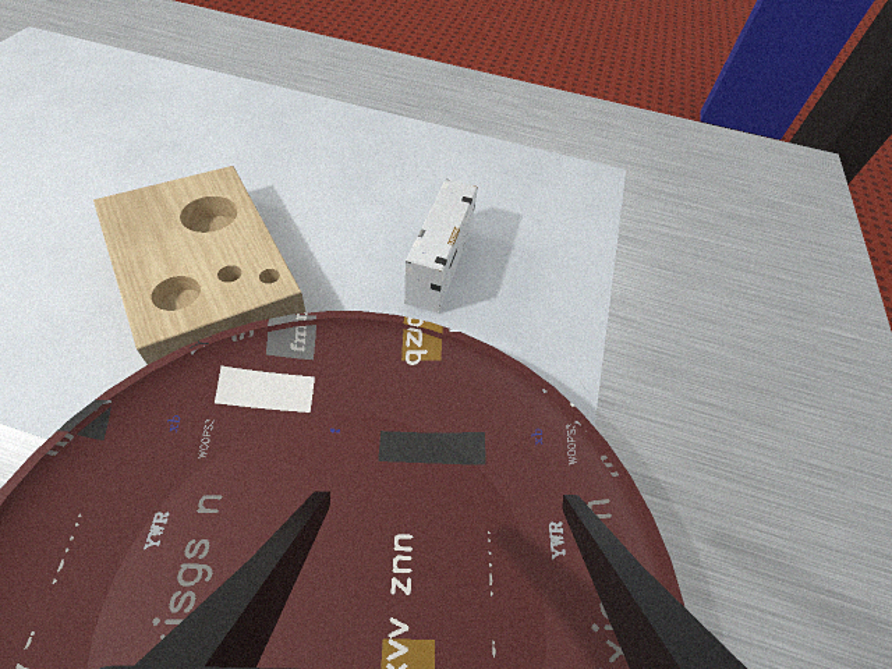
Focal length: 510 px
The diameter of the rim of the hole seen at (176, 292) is 2.2 cm.
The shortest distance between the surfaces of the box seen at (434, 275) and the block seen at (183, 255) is 5.3 cm.
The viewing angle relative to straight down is 37°.
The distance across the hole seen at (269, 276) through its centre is 1.0 cm.
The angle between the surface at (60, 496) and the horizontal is 23°.
